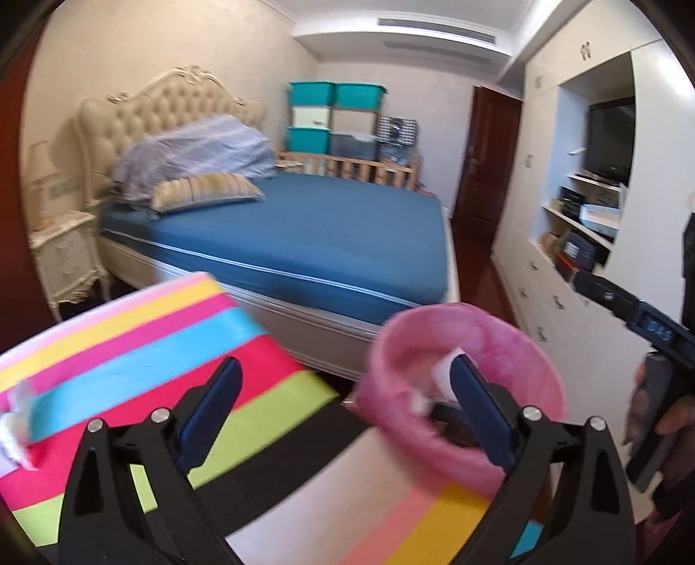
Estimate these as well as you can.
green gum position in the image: no green gum visible
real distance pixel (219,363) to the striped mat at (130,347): 11.5 cm
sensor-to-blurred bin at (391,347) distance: 27.1 cm
